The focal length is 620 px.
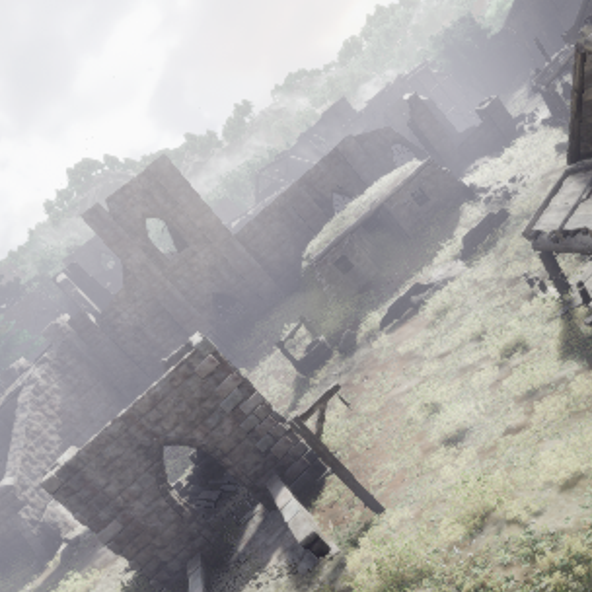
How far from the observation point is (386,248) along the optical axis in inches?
1318

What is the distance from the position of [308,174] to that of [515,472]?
30322 mm

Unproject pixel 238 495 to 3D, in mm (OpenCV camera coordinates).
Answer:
(-1984, 7369, 22775)

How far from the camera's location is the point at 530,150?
113 feet

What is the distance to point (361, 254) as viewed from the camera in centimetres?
3260

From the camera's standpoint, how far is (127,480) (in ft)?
60.4

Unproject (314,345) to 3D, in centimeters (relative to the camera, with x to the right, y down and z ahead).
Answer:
(106, 247, 3008)

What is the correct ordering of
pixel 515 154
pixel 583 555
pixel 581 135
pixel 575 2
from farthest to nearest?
pixel 575 2 → pixel 515 154 → pixel 581 135 → pixel 583 555

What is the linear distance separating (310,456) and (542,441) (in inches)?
308

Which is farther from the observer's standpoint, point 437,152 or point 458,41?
point 458,41

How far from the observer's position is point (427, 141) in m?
42.0

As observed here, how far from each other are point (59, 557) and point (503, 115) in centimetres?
3742

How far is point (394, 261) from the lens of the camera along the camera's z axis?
32399 millimetres

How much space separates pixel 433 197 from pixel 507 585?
25.6m

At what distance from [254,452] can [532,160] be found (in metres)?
22.1

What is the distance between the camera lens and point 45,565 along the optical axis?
94.5ft

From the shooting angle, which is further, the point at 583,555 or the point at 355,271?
the point at 355,271

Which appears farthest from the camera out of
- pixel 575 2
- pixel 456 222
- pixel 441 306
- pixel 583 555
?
pixel 575 2

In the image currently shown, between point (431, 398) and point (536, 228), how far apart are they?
6.21m

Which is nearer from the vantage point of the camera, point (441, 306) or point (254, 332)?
point (441, 306)

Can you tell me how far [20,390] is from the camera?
35160mm

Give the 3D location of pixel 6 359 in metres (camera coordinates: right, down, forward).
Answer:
(-20.05, 4.76, 47.51)

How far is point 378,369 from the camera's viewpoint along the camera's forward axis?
24.7 m
